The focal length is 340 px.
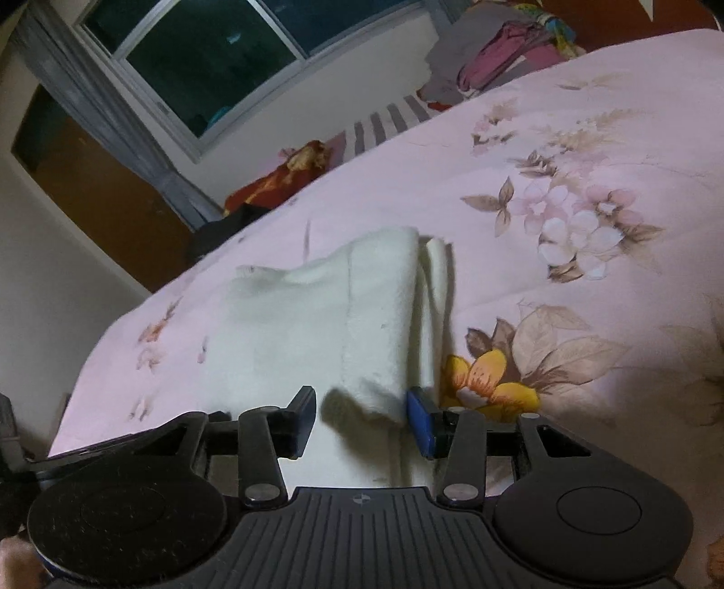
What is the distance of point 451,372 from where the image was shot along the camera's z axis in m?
0.181

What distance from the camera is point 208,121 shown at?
1597 mm

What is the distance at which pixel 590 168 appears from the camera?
20.0 cm

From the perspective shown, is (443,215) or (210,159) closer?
(443,215)

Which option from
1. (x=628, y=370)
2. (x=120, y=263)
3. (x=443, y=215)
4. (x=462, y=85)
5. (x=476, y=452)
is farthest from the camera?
(x=120, y=263)

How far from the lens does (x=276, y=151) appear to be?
1.707 m

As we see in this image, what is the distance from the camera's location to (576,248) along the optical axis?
6.99 inches

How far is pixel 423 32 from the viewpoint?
123.8 centimetres

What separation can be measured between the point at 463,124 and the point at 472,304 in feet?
0.863

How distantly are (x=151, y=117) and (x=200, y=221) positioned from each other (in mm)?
765

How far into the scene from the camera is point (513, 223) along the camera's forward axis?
8.66 inches

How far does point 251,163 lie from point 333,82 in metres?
0.663

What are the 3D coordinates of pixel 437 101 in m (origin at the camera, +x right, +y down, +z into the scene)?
(0.308, -0.869, 1.157)

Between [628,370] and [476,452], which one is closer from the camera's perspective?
[476,452]

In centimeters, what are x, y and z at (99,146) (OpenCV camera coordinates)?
(-169.3, -107.6, 146.7)

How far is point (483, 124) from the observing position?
12.43 inches

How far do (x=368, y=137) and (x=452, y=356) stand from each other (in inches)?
55.18
